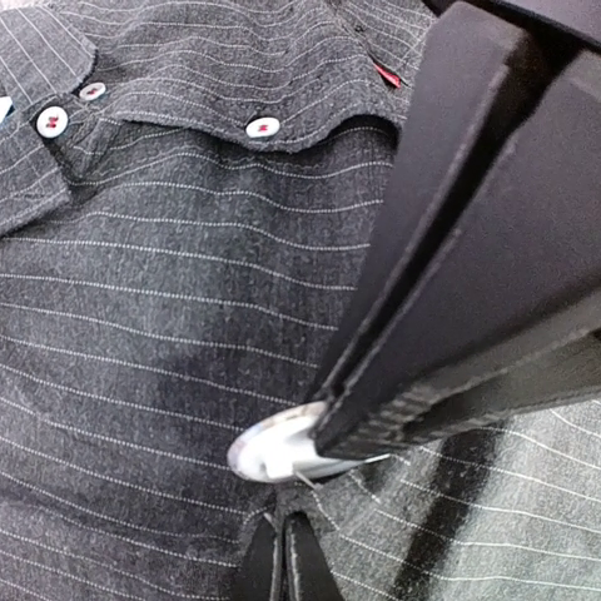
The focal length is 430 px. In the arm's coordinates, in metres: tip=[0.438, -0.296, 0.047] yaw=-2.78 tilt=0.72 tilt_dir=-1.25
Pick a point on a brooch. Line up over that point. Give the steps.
Brooch: pixel (267, 453)
Where the gripper would land: (282, 516)
Offset right in the picture ≈ -0.004 m
Offset up in the picture ≈ 0.020 m
Picture right, in the arm's axes = (cos(yaw), sin(yaw)) = (cos(-2.78), sin(-2.78)) = (-0.935, -0.354)
Picture up, in the arm's axes = (-sin(yaw), cos(yaw)) = (0.354, -0.935)
Move = offset right × picture right + offset up × picture up = -0.004 × (-0.935, -0.354) + 0.020 × (0.354, -0.935) = (0.011, -0.017) m
Target = tip + move = (0.438, -0.296) + (0.011, -0.017) = (0.449, -0.313) m
Distance to move = √(0.011² + (-0.017)²) = 0.02025 m
Lined up before the move (within 0.02 m)? 0.02025 ≥ 0.02, so no
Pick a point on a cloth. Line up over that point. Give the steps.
Cloth: pixel (110, 313)
Where the gripper would land: (282, 516)
Offset right in the picture ≈ -0.051 m
Offset up in the picture ≈ 0.058 m
Picture right, in the arm's axes = (cos(yaw), sin(yaw)) = (cos(-2.78), sin(-2.78)) = (-0.935, -0.354)
Picture up, in the arm's axes = (-sin(yaw), cos(yaw)) = (0.354, -0.935)
Move = offset right × picture right + offset up × picture up = -0.051 × (-0.935, -0.354) + 0.058 × (0.354, -0.935) = (0.068, -0.036) m
Target = tip + move = (0.438, -0.296) + (0.068, -0.036) = (0.506, -0.332) m
Distance to move = √(0.068² + (-0.036)²) = 0.077 m
Lined up before the move (within 0.02 m)? 0.077 ≥ 0.02, so no
